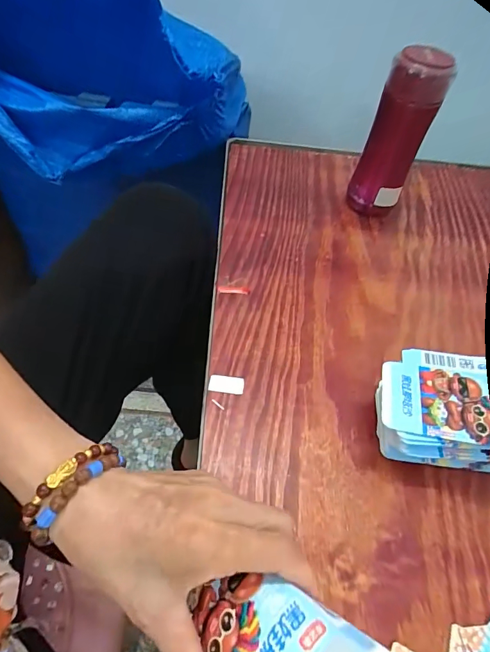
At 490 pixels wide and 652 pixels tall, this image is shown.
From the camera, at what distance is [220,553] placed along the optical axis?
0.648ft

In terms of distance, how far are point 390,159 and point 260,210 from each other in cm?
17.5

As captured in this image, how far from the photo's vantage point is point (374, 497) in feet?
1.054

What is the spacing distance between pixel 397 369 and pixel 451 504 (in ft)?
0.386

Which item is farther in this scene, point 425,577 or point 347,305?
point 347,305

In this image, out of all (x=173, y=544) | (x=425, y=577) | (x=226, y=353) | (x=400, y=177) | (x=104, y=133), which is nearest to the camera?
(x=173, y=544)

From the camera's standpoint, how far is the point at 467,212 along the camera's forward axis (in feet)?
1.849

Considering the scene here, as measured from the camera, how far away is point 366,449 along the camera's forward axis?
0.344 meters

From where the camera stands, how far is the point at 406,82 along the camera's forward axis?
41.8 centimetres

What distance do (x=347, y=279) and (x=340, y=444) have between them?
0.671ft

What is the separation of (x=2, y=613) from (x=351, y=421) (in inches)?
11.64

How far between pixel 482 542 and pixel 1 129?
76.4 cm

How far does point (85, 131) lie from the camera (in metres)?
0.618

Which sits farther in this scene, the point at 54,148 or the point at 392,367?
the point at 54,148

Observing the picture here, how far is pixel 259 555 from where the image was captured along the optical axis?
0.672ft

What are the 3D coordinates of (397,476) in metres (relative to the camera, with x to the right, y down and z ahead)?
(0.130, 0.127, 0.333)

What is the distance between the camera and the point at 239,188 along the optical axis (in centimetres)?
57.1

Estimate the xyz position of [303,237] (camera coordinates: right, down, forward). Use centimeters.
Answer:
(7.6, -11.5, 51.0)

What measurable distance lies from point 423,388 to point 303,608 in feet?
0.623

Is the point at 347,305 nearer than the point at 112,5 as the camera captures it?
Yes

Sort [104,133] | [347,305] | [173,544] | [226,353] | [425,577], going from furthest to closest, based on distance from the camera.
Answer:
[104,133] → [347,305] → [226,353] → [425,577] → [173,544]

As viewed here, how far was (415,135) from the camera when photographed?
0.461 m

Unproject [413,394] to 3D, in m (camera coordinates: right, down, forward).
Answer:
(0.136, 0.055, 0.318)
